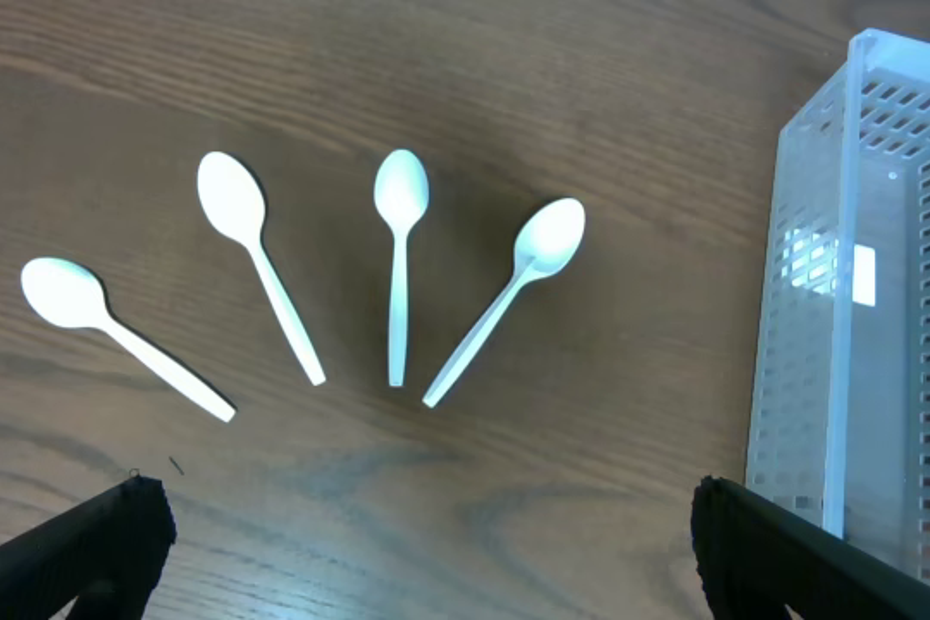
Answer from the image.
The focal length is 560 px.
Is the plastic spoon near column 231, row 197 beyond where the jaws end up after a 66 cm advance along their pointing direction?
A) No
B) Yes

A

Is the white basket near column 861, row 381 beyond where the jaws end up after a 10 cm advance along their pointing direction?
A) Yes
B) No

A

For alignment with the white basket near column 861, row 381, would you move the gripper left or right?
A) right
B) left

A

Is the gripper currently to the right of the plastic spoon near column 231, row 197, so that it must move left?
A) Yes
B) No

A

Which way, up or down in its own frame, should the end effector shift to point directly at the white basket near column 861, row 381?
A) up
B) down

B

